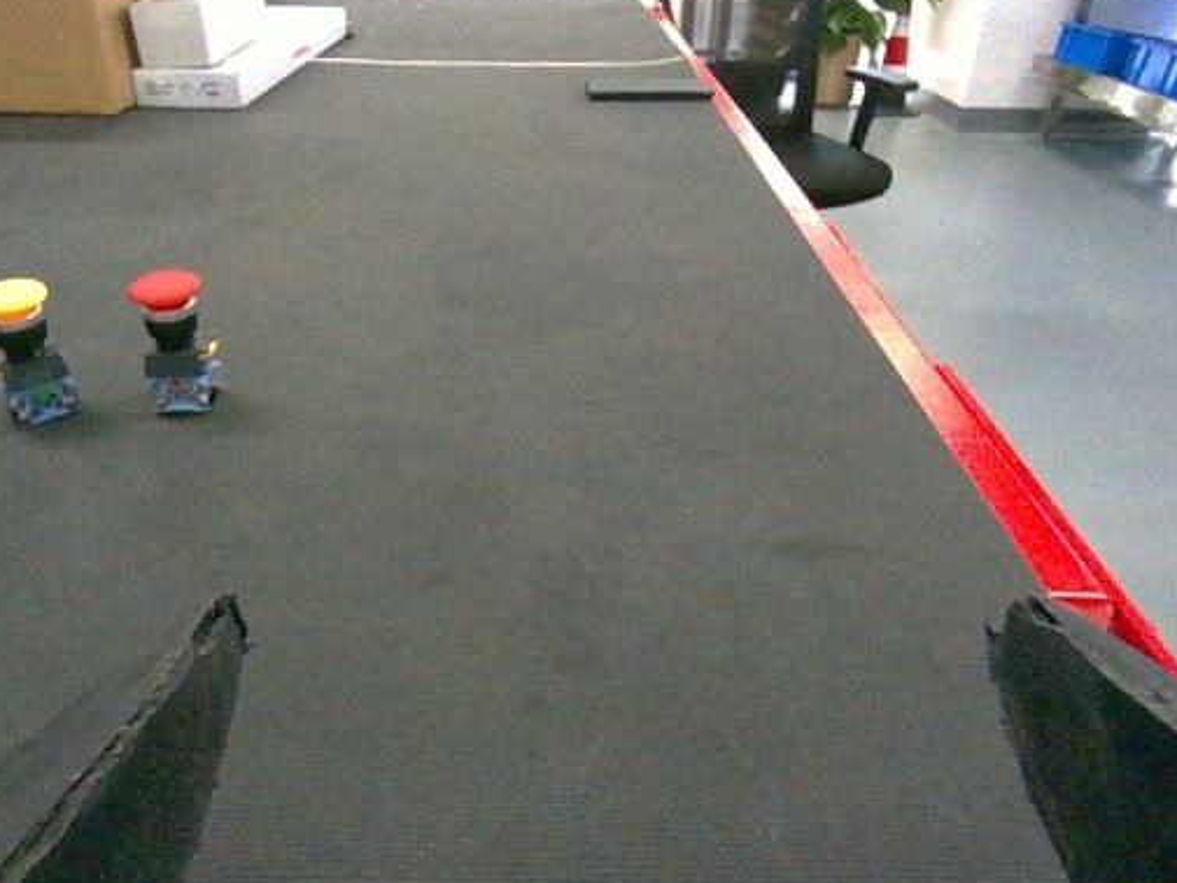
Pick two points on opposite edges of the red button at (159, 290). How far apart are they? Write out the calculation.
True size ≈ 3.8 cm
Opposite edges: (129, 290), (201, 290)
Size in the image = 201 − 129 = 72 px
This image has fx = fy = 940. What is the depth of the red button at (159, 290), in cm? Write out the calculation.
Distance = focal length × true size ÷ size in the image = 940 × 3.8 ÷ 72 = 49.6 cm
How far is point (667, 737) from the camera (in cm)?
35.5
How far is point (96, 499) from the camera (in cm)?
47.5
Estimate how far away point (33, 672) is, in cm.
37.7
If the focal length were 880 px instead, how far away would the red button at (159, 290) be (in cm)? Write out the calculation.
Distance = focal length × true size ÷ size in the image = 880 × 3.8 ÷ 72 = 46.4 cm
